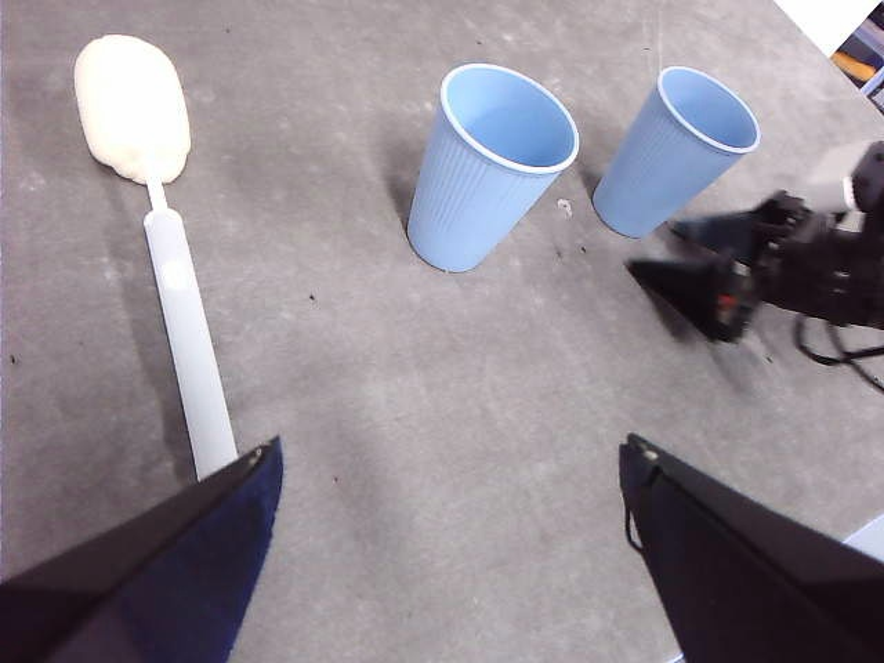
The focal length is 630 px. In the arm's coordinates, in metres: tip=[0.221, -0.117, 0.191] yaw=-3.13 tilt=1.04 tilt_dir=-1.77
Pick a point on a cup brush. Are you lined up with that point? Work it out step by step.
Cup brush: pixel (173, 278)
Where the gripper would land if lowered vertically: (311, 634)
Offset right in the picture: about -0.093 m
Offset up in the picture: about 0.151 m
Picture right, in the arm's axes = (cos(yaw), sin(yaw)) = (cos(-3.13), sin(-3.13)) = (-1.000, -0.012)
Picture up, in the arm's axes = (-sin(yaw), cos(yaw)) = (0.012, -1.000)
Move = offset right * picture right + offset up * picture up = -0.093 * (-1.000, -0.012) + 0.151 * (0.012, -1.000) = (0.095, -0.150) m
Goal = tip + move = (0.221, -0.117) + (0.095, -0.150) = (0.316, -0.267) m
Length of the move = sqrt(0.095^2 + (-0.150)^2) = 0.178 m
Lined up (within 0.02 m)? 0.178 >= 0.02, so no
